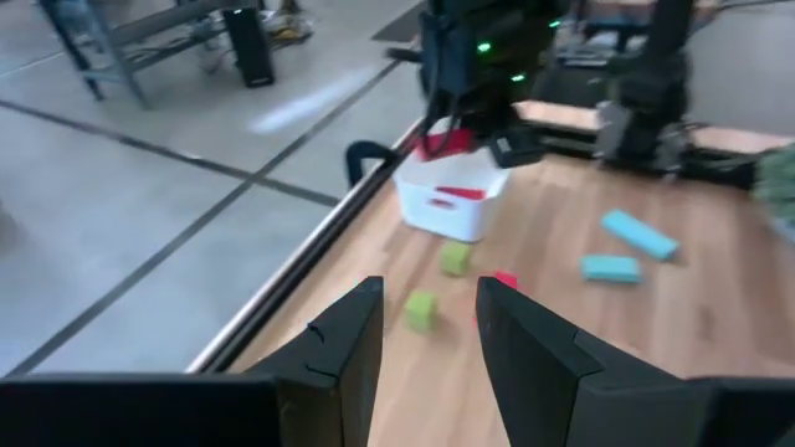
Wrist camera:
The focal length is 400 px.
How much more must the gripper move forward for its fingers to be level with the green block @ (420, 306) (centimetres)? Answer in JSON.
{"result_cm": 29.1}
